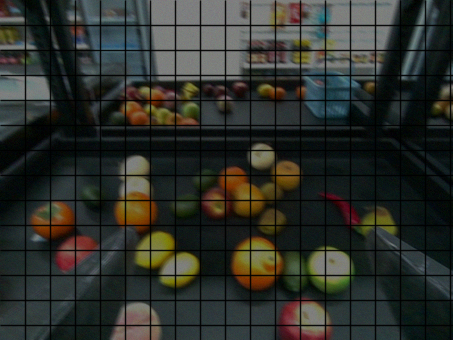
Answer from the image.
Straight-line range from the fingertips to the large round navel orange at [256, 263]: 432 mm.
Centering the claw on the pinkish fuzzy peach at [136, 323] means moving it 146 mm left and 343 mm down.
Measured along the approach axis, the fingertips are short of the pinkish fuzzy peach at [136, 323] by 179 mm.
